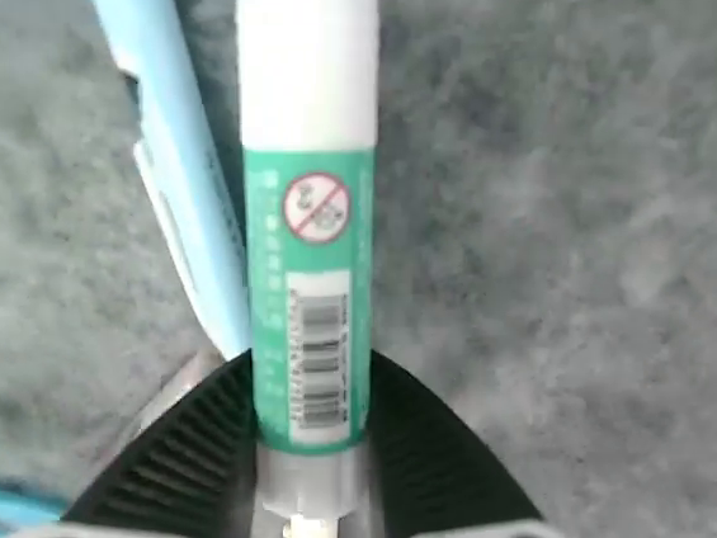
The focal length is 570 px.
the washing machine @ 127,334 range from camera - Not in view
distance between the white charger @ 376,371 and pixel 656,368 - Not in the image
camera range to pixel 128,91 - 0.10 meters
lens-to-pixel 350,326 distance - 0.10 meters
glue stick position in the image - 307,216
